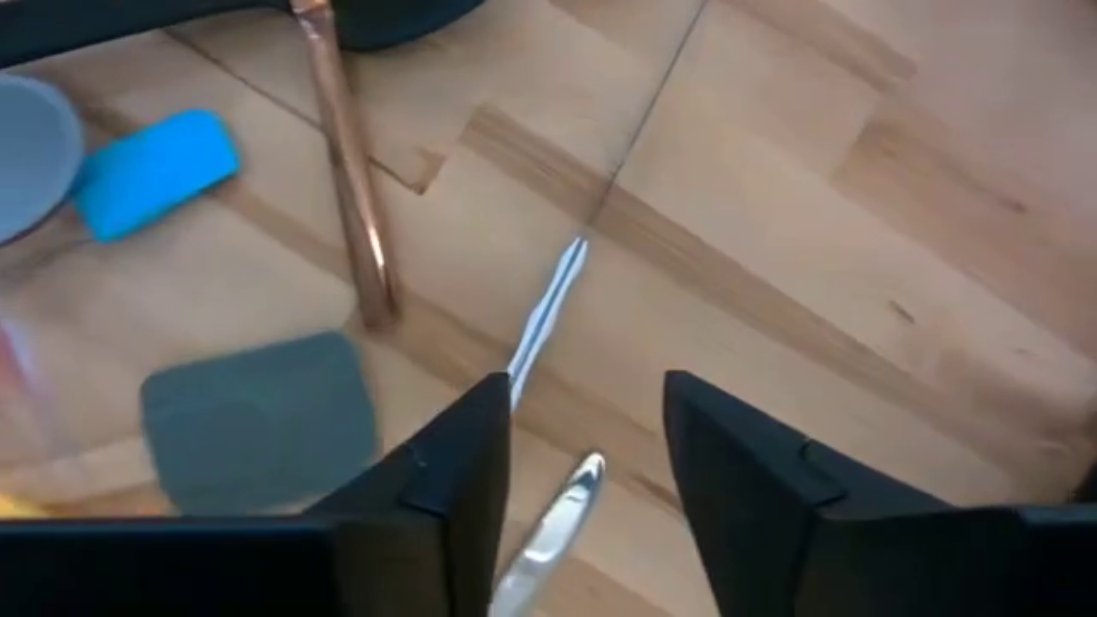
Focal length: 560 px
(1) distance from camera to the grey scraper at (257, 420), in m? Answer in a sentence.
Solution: In this image, the depth of the grey scraper at (257, 420) is roughly 0.207 m.
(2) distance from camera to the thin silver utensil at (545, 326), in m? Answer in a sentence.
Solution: In this image, the depth of the thin silver utensil at (545, 326) is roughly 0.214 m.
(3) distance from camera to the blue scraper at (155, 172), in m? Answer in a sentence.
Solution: In this image, the depth of the blue scraper at (155, 172) is roughly 0.206 m.
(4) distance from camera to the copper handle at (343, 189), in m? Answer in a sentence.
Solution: In this image, the depth of the copper handle at (343, 189) is roughly 0.210 m.
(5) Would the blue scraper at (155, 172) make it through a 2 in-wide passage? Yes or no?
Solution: Yes
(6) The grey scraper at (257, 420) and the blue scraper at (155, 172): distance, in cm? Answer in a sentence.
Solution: In the real scene, the grey scraper at (257, 420) and the blue scraper at (155, 172) are separated by 10.0 cm, point to point.
